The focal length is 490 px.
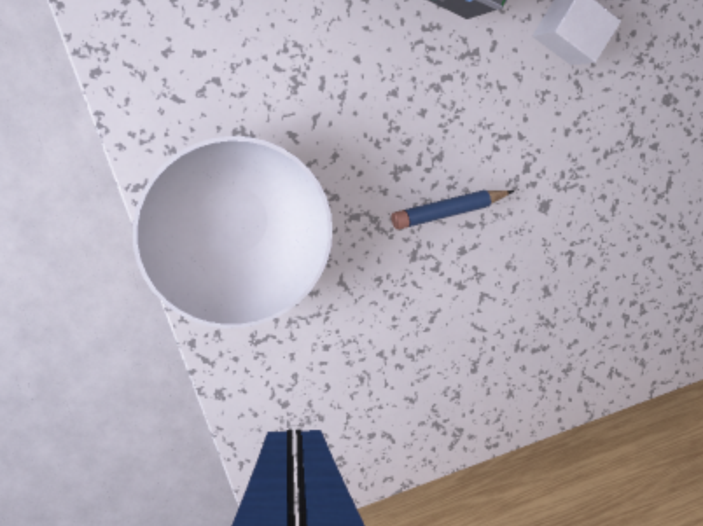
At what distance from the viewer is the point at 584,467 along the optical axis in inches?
20.46

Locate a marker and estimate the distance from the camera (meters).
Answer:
(446, 208), 0.400 meters

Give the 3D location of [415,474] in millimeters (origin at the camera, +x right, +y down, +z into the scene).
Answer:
(55, 195, 495)

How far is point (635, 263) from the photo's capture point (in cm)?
48.7

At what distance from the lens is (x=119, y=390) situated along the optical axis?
1.034 m

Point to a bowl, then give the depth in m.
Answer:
(231,231), 0.367 m

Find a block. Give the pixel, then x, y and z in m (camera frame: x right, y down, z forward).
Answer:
(576,28), at (0.161, -0.173, 0.367)

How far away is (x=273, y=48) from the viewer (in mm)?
337

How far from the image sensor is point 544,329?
0.483 metres

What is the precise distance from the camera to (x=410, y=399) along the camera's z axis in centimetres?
46.6

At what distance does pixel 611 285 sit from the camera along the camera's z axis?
488mm

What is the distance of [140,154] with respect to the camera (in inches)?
13.14

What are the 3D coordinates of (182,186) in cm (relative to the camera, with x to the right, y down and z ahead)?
(-12.2, -5.6, 33.6)
